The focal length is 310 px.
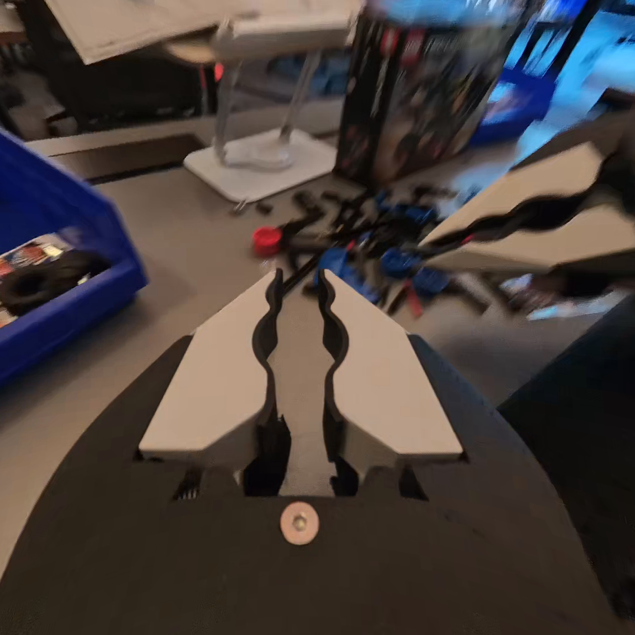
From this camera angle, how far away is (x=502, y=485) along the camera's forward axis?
0.061 m

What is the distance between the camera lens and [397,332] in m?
0.097

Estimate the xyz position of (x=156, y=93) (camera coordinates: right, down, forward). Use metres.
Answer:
(-0.637, -0.889, 1.162)

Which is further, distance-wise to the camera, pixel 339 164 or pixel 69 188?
pixel 339 164

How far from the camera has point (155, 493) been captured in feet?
0.185

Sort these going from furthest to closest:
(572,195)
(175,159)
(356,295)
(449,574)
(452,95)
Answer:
(175,159) → (452,95) → (572,195) → (356,295) → (449,574)

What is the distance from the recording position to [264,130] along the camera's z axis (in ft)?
1.861

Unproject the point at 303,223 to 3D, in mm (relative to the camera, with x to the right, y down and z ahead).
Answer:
(-19, -120, 385)

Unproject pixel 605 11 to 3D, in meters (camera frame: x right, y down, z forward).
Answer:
(3.584, -3.844, 3.947)

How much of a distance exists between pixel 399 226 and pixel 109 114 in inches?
53.03

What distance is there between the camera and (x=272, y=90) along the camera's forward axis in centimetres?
287.3

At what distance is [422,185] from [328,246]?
218 mm

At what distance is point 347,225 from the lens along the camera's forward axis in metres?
0.390

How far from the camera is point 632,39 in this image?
3.906 metres

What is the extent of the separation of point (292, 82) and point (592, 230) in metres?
3.769

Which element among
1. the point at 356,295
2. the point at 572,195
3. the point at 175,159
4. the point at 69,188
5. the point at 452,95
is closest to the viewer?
the point at 356,295

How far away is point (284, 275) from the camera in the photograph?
0.334 meters

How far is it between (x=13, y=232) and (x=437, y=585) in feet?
1.559

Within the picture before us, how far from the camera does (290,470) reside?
21.8 centimetres

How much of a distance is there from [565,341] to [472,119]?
0.403m

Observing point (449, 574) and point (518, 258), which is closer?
point (449, 574)

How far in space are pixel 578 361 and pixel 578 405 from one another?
4.8 centimetres

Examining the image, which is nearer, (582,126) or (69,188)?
(582,126)
